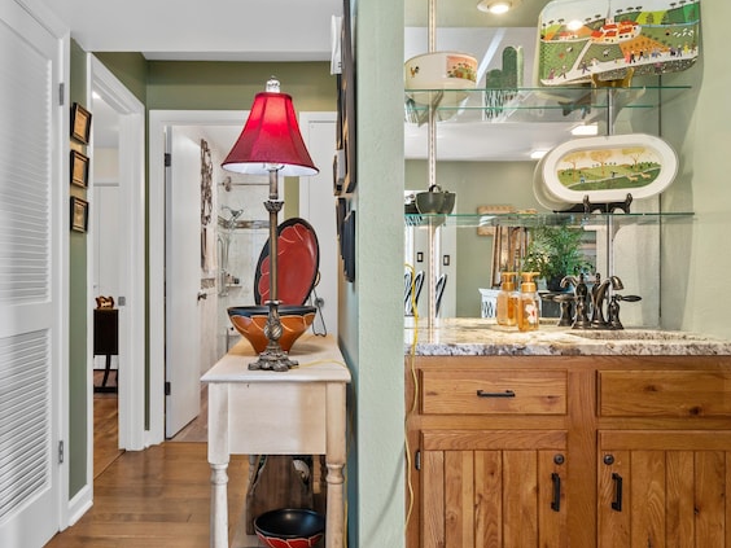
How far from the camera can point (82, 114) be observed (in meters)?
2.87

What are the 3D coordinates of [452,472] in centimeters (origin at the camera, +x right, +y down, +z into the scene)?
(26, 58, 179)

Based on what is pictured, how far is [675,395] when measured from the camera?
179 centimetres

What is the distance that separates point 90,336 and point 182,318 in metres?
1.18

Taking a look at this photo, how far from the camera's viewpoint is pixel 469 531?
1788 millimetres

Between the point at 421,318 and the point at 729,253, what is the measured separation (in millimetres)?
1034

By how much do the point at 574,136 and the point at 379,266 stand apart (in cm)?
107

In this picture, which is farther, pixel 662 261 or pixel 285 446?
pixel 662 261

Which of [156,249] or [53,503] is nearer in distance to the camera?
[53,503]

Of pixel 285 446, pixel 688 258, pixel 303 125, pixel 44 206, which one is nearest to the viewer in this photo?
pixel 285 446

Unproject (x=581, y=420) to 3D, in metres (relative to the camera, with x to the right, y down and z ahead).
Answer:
(0.63, 0.43, 1.80)

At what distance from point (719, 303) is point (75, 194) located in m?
2.68

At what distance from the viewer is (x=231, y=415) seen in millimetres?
1699

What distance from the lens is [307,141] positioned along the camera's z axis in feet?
12.9

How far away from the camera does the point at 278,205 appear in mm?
1838

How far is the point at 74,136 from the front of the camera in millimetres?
2781

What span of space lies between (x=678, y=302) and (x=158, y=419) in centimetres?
314

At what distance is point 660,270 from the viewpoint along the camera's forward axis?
7.45ft

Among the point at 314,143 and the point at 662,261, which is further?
the point at 314,143

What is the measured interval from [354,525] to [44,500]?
140cm

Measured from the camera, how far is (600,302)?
2.17 meters

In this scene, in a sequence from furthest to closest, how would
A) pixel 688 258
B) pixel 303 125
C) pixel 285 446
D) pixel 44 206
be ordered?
pixel 303 125
pixel 44 206
pixel 688 258
pixel 285 446

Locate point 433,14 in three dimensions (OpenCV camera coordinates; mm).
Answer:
(253, -964, 2280)
